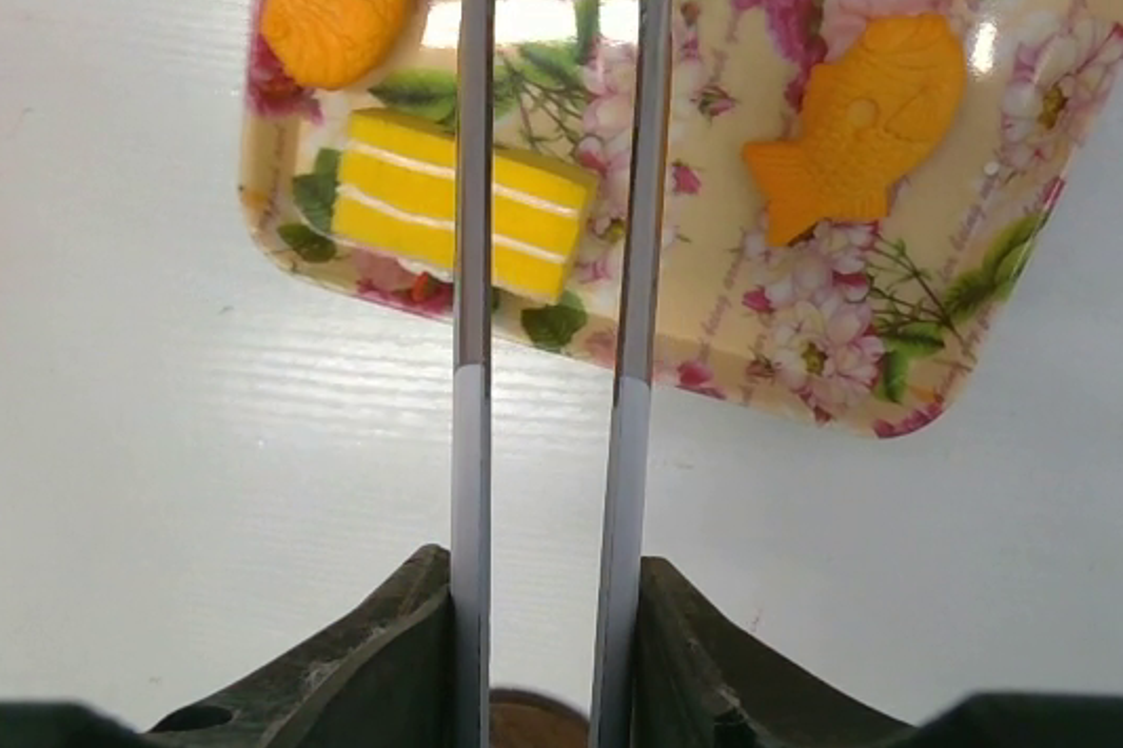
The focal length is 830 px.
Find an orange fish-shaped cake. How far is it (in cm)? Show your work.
Position in the image: (879, 110)
Edge pixels: (807, 88), (906, 174)
Size in pixels = sqrt((906 - 807)^2 + (174 - 88)^2) = 131 px
True size ≈ 3.3 cm
Distance = focal length * true size / size in pixels = 830 * 3.3 / 131 = 20.9 cm
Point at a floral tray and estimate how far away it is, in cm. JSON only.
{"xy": [854, 327], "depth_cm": 24.1}
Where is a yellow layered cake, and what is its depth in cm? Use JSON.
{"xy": [397, 173], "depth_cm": 21.2}
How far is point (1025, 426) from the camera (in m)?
0.25
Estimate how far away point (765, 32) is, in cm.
21.1
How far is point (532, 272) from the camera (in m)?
0.22
